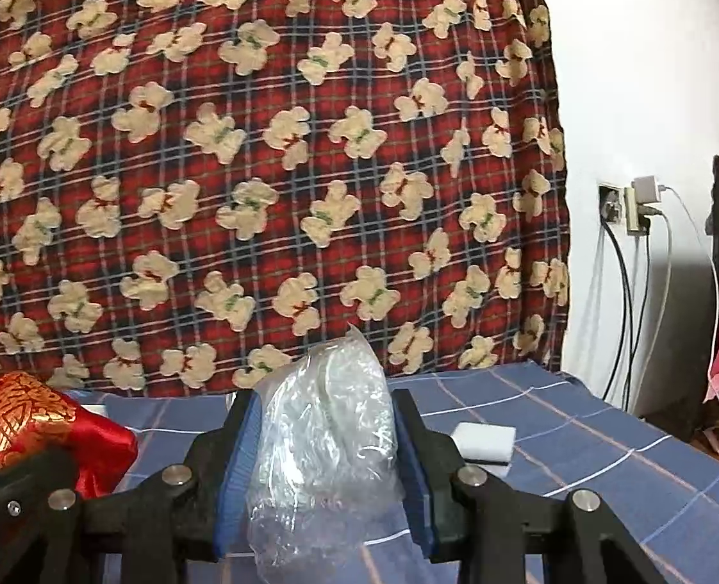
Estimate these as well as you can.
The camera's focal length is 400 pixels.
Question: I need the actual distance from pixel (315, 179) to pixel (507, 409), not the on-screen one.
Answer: 37 cm.

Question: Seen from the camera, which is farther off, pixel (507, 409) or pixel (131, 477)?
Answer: Pixel (507, 409).

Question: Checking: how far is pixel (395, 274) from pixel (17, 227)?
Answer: 50 cm.

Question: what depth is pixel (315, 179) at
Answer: 48 cm.

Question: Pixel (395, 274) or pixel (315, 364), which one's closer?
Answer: Pixel (315, 364).

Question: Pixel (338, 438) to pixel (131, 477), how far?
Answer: 27 cm.

